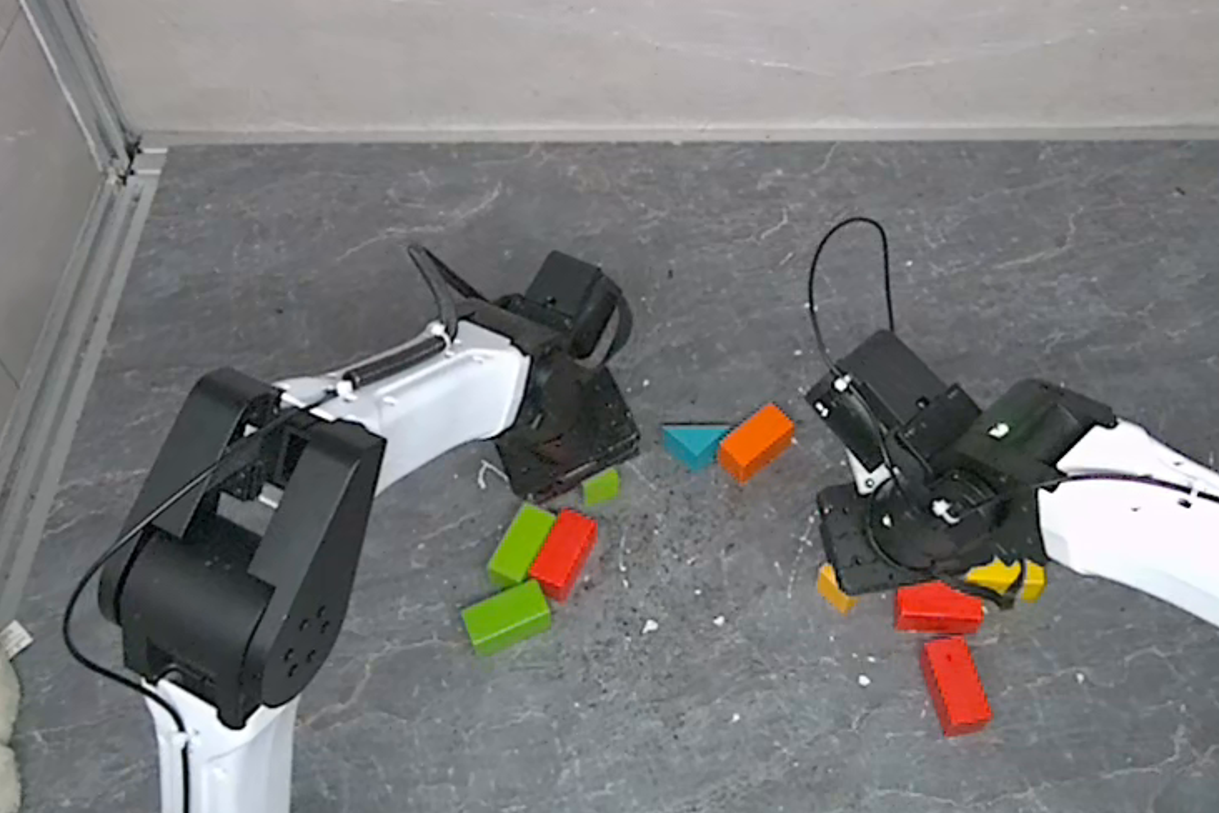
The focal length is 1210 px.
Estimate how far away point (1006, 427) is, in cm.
60.9
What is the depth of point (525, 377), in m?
0.72
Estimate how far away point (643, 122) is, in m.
1.26
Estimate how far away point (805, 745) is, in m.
0.86
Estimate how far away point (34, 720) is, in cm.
86.9
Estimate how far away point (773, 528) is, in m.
0.96
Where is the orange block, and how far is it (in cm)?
(760, 440), 98.1 cm
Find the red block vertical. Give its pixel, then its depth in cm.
(958, 693), 86.3 cm
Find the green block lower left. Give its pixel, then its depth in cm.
(493, 623), 88.8 cm
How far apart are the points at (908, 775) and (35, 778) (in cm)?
60.8
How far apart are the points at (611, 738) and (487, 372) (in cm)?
33.9
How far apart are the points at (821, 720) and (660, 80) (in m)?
0.62
